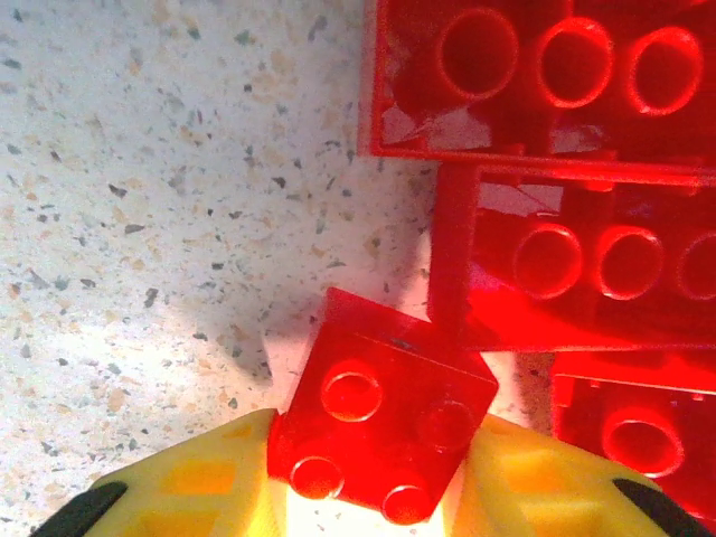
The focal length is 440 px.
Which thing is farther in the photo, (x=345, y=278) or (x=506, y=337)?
(x=345, y=278)

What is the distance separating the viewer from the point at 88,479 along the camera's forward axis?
0.319ft

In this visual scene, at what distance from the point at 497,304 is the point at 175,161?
0.07m

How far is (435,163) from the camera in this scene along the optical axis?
9.0cm

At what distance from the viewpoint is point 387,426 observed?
73 millimetres

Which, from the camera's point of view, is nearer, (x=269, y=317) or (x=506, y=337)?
(x=506, y=337)

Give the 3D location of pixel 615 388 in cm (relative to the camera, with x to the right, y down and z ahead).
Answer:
(5.1, 2.3, 8.7)

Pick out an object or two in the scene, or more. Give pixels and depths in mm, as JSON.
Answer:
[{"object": "small red brick", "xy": [380, 407], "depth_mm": 73}]

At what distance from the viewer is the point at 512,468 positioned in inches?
2.77

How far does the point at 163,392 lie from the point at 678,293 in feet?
0.34

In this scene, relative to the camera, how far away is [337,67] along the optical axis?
0.08m

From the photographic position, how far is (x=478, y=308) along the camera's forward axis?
75 millimetres

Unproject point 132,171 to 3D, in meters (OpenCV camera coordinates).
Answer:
(-0.043, -0.019, 0.083)

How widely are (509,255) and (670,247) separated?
3.3cm

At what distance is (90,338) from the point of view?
9.0cm

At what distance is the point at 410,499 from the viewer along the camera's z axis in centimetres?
7.4
